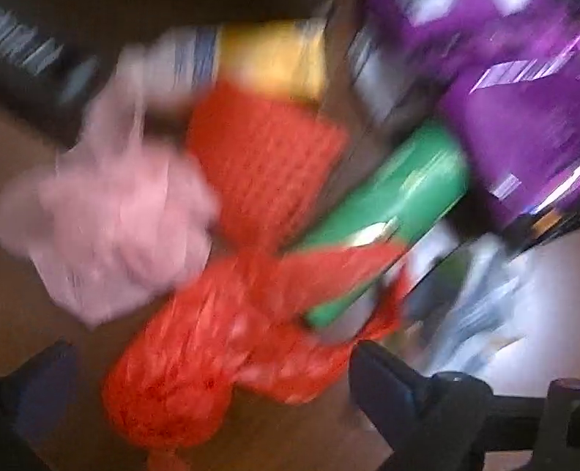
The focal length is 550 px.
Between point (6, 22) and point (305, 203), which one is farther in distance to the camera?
point (305, 203)

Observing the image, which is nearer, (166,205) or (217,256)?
(166,205)

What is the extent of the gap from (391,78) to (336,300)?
5.70 inches

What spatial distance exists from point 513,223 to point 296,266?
0.13m

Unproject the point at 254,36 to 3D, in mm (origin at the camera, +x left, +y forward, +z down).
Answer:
(20, 320, -122)

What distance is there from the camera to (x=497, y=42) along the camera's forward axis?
30.9 centimetres

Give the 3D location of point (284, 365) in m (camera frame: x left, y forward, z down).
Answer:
(0.002, 0.322, 0.078)

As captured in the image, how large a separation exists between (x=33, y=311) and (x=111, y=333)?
0.06 meters

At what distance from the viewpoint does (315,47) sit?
1.059 ft

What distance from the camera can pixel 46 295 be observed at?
0.34 metres

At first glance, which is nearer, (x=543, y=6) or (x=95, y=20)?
(x=543, y=6)

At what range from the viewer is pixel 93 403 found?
1.090 feet

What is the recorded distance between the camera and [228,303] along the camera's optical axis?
30.7 centimetres

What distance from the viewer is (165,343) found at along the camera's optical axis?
0.997 feet

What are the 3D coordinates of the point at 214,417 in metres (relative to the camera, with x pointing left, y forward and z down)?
(0.044, 0.317, 0.111)

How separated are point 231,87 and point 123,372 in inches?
7.08

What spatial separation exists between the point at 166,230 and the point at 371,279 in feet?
0.39

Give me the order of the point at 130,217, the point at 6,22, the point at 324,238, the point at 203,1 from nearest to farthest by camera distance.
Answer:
the point at 6,22, the point at 130,217, the point at 324,238, the point at 203,1

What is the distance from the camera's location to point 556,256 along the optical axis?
348 millimetres

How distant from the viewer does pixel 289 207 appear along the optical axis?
12.05 inches

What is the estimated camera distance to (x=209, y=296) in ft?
1.00

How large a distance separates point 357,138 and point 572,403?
292mm

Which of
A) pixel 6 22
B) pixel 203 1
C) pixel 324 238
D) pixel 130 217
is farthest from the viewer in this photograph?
pixel 203 1
